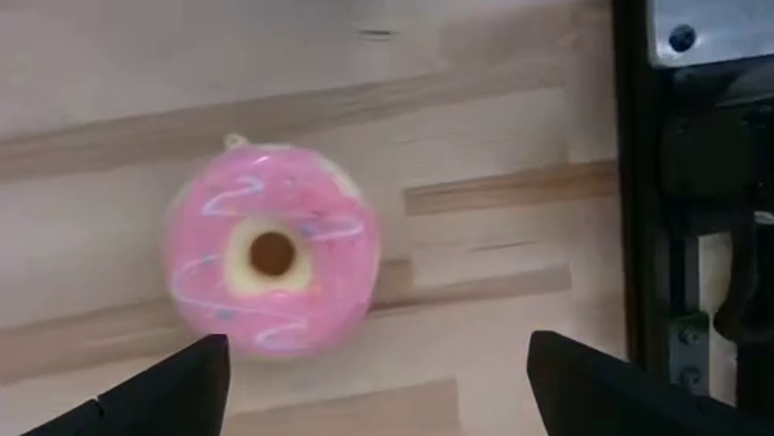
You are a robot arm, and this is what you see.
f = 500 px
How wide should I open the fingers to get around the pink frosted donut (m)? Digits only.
0.083

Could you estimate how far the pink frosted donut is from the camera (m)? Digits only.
0.197

